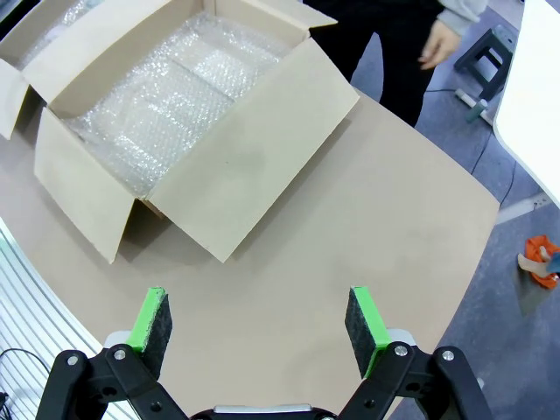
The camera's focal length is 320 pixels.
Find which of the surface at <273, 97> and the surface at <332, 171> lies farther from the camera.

I'd go with the surface at <332, 171>.

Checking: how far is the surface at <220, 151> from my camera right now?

I'd estimate 0.397m.

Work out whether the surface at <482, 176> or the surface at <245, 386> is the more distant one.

I'd go with the surface at <482, 176>.

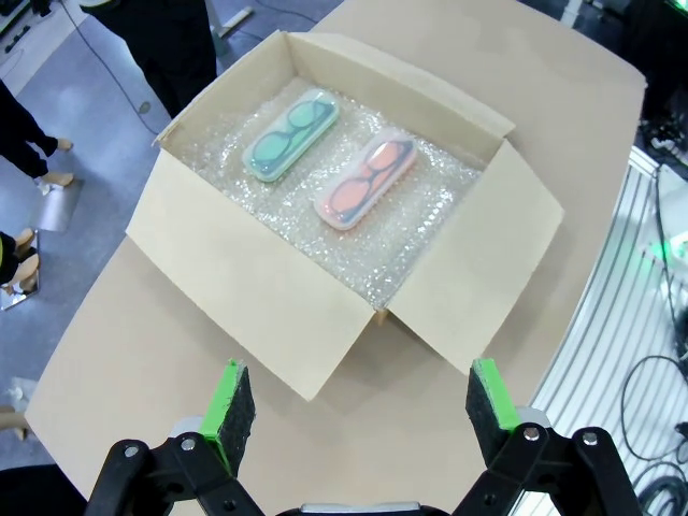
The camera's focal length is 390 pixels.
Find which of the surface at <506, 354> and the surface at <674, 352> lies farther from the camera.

I'd go with the surface at <674, 352>.

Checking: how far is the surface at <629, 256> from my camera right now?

I'd estimate 0.615m.

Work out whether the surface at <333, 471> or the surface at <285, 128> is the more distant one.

I'd go with the surface at <285, 128>.

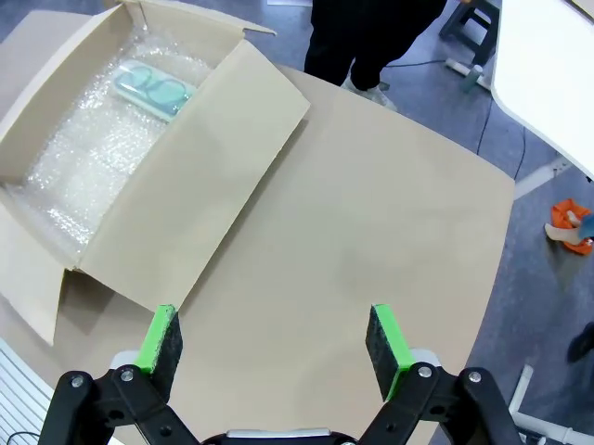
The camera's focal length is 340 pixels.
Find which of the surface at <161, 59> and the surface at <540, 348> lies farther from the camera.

I'd go with the surface at <540, 348>.

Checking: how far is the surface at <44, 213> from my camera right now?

I'd estimate 0.382m.

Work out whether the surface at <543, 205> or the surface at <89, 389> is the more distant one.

I'd go with the surface at <543, 205>.

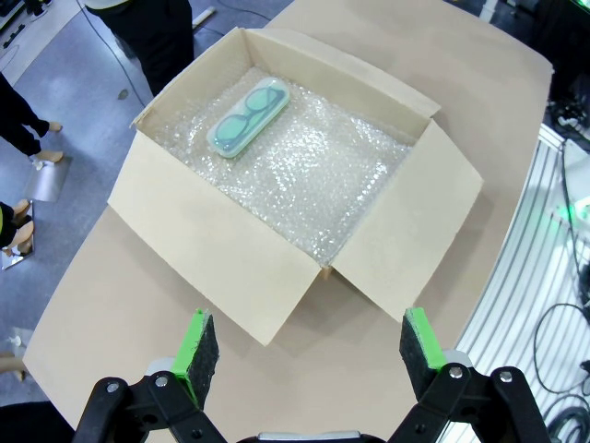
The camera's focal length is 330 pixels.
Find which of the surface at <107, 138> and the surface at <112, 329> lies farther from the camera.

I'd go with the surface at <107, 138>.

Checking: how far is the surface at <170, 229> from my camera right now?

I'd estimate 0.441m.

